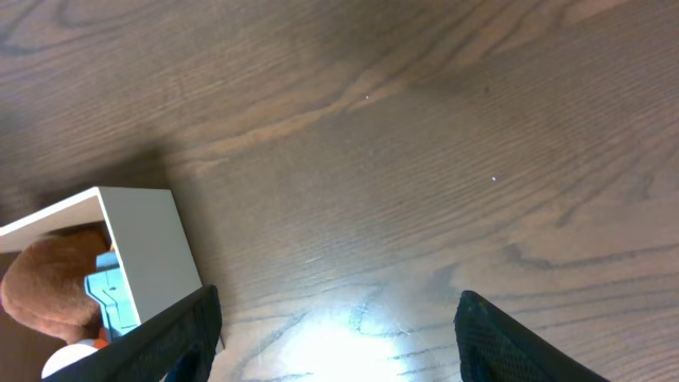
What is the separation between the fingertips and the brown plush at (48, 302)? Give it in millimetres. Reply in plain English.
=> The gap is 344 mm.
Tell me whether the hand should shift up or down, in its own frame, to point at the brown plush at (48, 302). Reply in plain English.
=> It's down in the gripper's frame.
